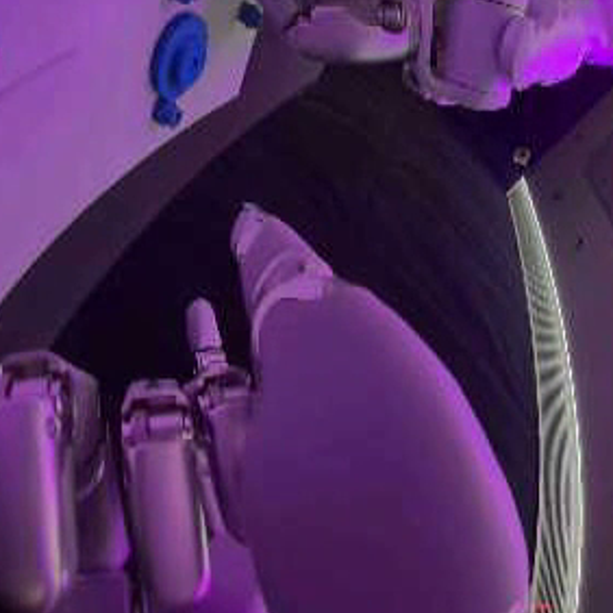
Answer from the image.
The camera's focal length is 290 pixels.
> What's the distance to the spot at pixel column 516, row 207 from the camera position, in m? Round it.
2.09 meters.
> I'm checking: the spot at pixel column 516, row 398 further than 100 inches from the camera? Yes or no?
No.
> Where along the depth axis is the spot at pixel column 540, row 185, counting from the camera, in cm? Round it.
196 centimeters.
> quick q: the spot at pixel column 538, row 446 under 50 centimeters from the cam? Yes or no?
No.
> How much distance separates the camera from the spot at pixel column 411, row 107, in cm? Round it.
194 centimeters.
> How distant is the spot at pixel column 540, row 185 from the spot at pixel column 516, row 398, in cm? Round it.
173 centimeters.
